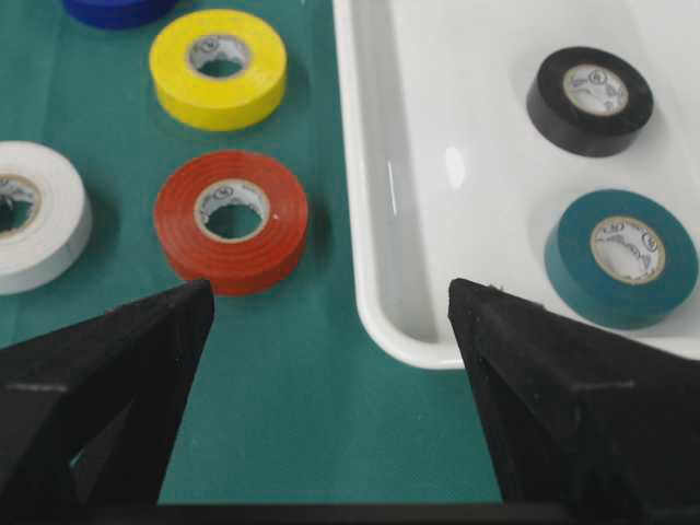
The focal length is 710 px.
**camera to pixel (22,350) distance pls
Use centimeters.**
10.4

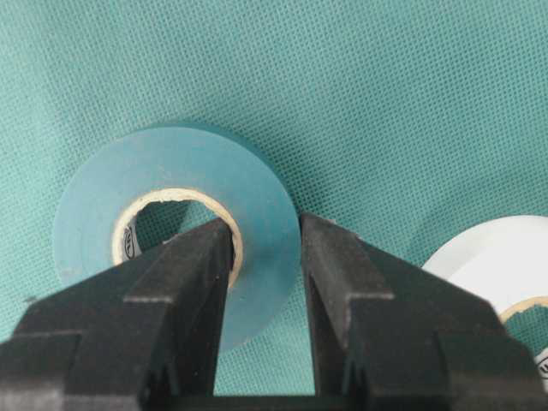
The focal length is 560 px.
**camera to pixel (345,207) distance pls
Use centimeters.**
17.7

